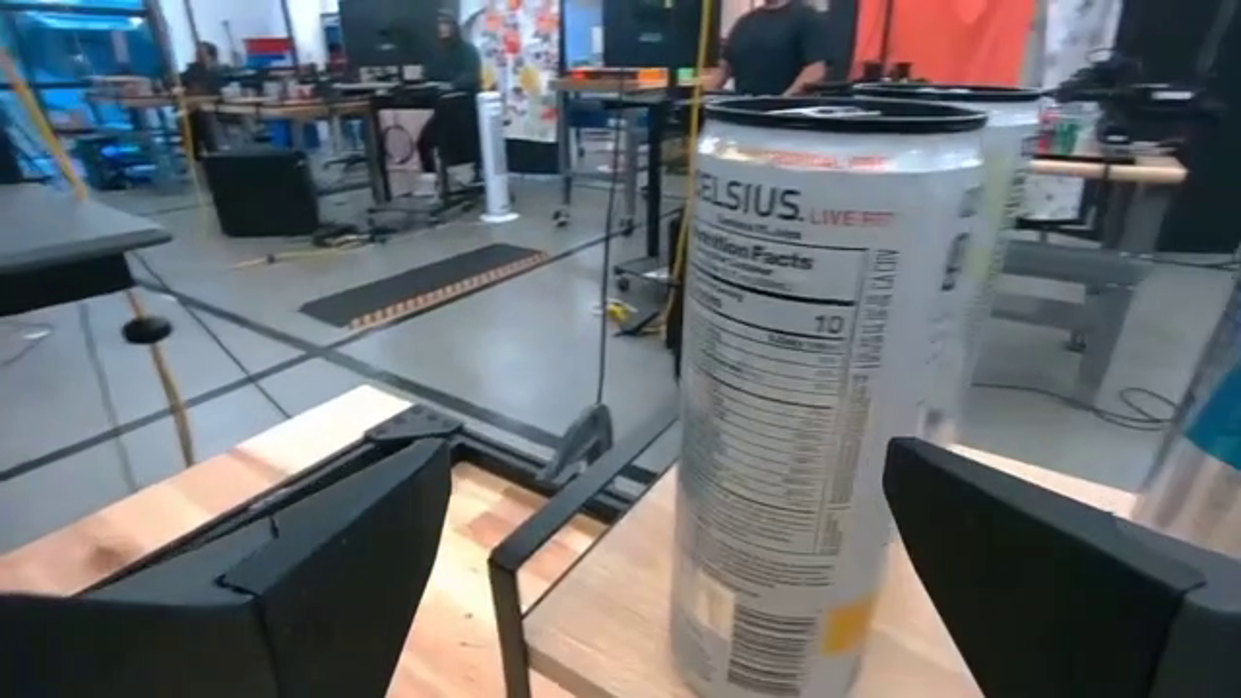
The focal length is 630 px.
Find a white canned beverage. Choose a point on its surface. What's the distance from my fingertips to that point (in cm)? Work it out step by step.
Where the fingertips would meet: pixel (675, 460), depth ~ 10.9 cm
White canned beverage: pixel (838, 187), depth ~ 10.8 cm
Ahead = object depth - fingertip depth = 10.8 - 10.9 = -0.1 cm
Right of the fingertips ~ 2.8 cm
Down from the fingertips ~ -4.7 cm
Distance = sqrt(ahead**2 + right**2 + down**2) = sqrt((-0.1)**2 + 2.8**2 + (-4.7)**2) = 5.5 cm
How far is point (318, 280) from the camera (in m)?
3.437
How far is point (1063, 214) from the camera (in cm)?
370.9
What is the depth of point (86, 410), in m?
2.232
